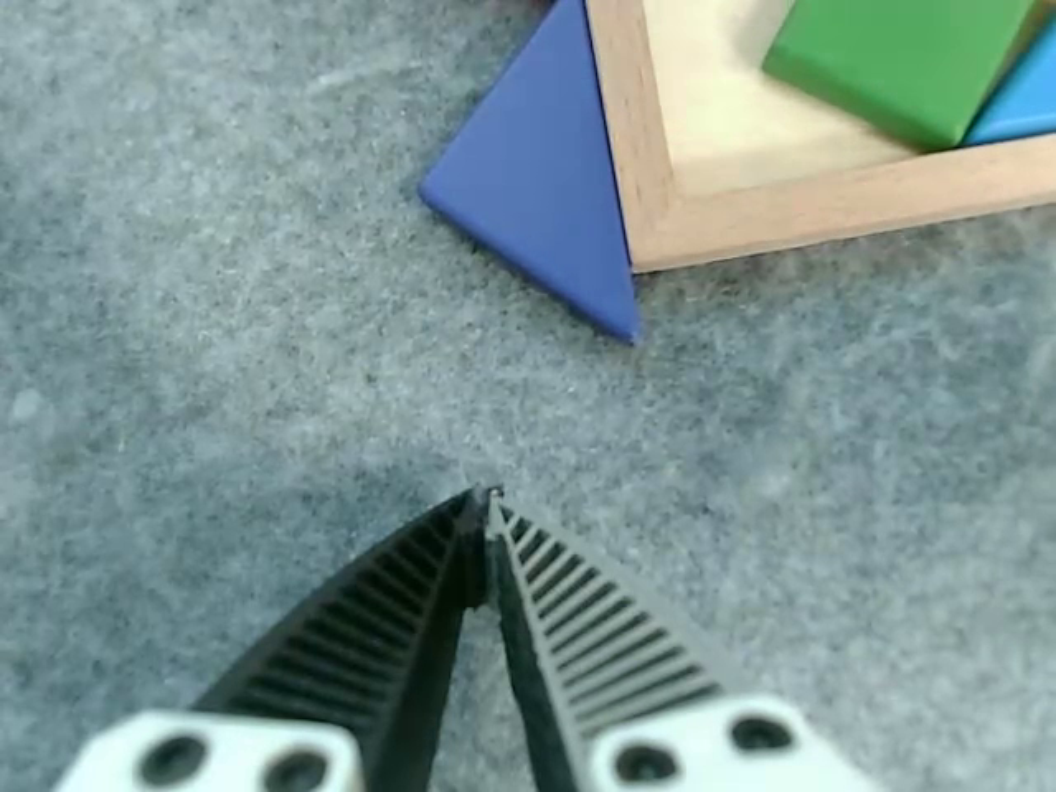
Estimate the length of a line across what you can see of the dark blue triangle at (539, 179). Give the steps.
True size ≈ 3.3 cm
Opposite edges: (424, 200), (612, 167)
Size in pixels = √((612 − 424)² + (200 − 167)²) = 191 px
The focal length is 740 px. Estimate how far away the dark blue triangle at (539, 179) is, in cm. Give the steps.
Distance = focal length × true size / size in pixels = 740 × 3.3 / 191 = 12.8 cm
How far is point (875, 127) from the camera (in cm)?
13.1
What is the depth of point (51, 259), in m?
0.143
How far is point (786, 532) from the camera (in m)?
0.127
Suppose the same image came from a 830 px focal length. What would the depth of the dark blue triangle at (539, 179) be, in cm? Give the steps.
Distance = focal length × true size / size in pixels = 830 × 3.3 / 191 = 14.3 cm
